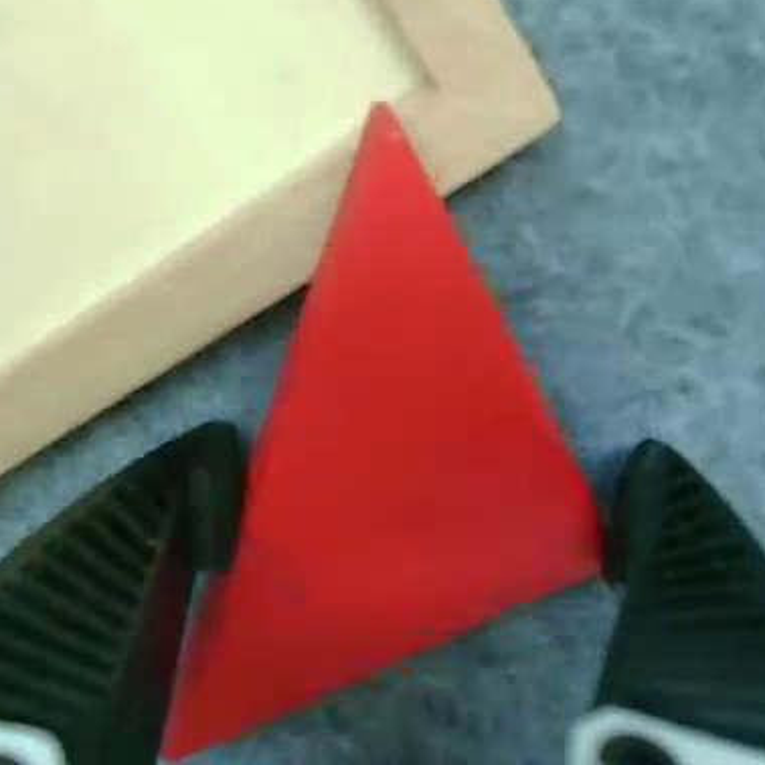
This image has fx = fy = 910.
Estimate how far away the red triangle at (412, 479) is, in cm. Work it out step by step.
Real size ≈ 4.3 cm
Endpoints: (264, 428), (600, 544)
Apparent size = sqrt((600 - 264)^2 + (544 - 428)^2) = 355 px
Distance from the camera = focal length * real size / apparent size = 910 * 4.3 / 355 = 11.0 cm
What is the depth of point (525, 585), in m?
0.11
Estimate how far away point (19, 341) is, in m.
0.11
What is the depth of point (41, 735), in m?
0.07
